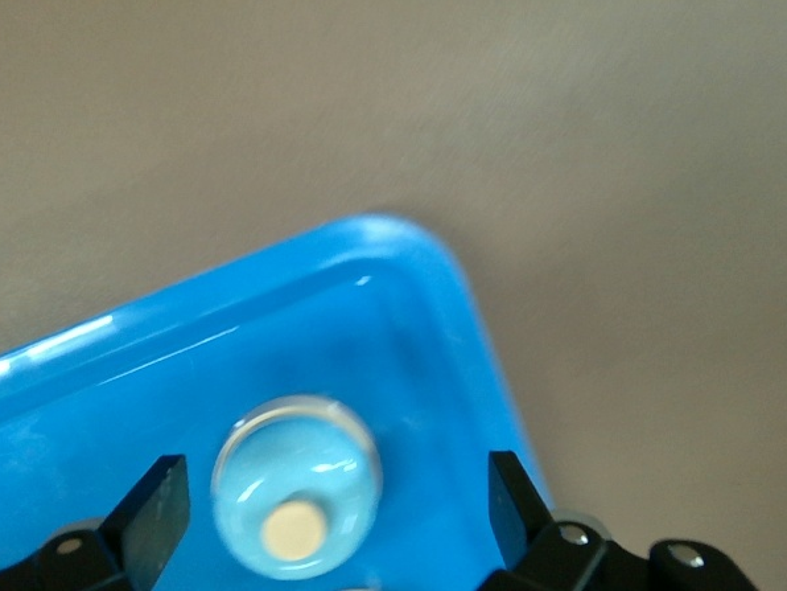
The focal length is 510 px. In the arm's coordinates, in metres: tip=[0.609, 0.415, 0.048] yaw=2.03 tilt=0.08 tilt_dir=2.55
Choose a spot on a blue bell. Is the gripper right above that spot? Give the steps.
Blue bell: at (296, 489)
Going straight down, the gripper lands at: (337, 442)
Offset right in the picture ≈ -0.014 m
Offset up in the picture ≈ -0.013 m
Picture right, in the arm's axes = (cos(yaw), sin(yaw)) = (cos(2.03), sin(2.03)) = (-0.443, 0.896)
Picture up, in the arm's axes = (-sin(yaw), cos(yaw)) = (-0.896, -0.443)
Move = offset right × picture right + offset up × picture up = -0.014 × (-0.443, 0.896) + (-0.013) × (-0.896, -0.443) = (0.018, -0.007) m
Goal = tip + move = (0.609, 0.415) + (0.018, -0.007) = (0.627, 0.408) m
Distance to move = √(0.018² + (-0.007)²) = 0.019 m
Lined up (within 0.02 m)? 0.019 < 0.02, so yes
